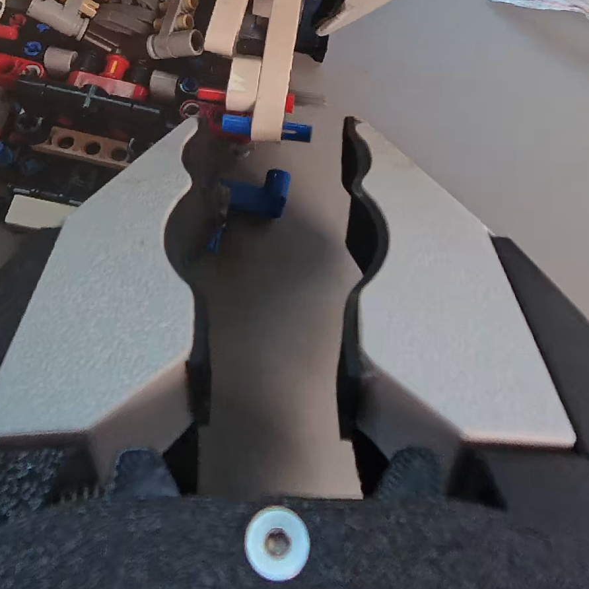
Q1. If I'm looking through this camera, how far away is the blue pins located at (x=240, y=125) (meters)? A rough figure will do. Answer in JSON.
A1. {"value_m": 0.13}

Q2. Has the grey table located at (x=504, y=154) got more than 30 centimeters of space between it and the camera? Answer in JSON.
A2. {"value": false}

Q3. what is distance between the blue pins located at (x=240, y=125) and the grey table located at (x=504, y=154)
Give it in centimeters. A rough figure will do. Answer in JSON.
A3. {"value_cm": 11}

